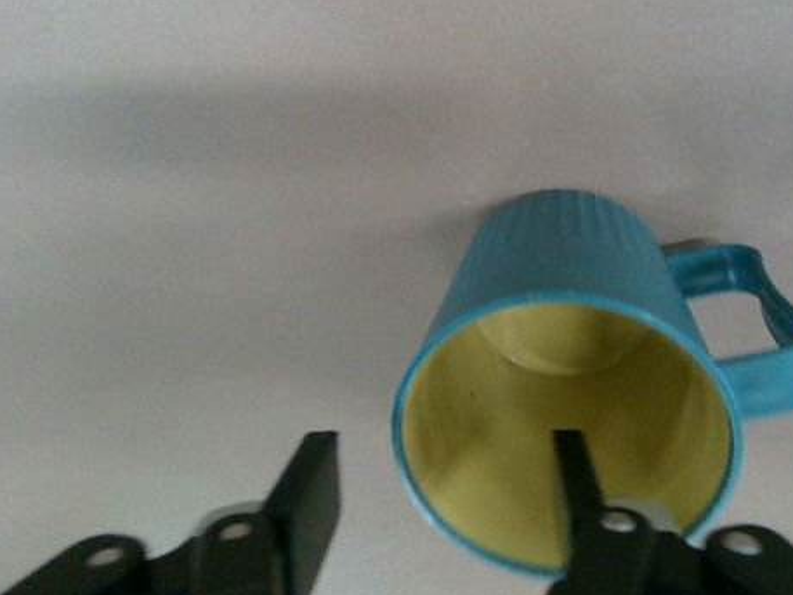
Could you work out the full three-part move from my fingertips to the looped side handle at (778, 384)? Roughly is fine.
3 in right, then 1 in up, then 0 in forward.
